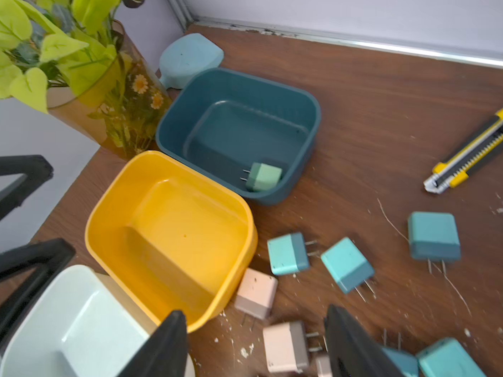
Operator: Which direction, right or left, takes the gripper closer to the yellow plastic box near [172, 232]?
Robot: left
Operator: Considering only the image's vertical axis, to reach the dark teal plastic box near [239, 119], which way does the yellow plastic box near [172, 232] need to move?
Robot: up
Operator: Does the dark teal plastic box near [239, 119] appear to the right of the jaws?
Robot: nope
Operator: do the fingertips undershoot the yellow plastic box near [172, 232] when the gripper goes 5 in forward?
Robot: yep
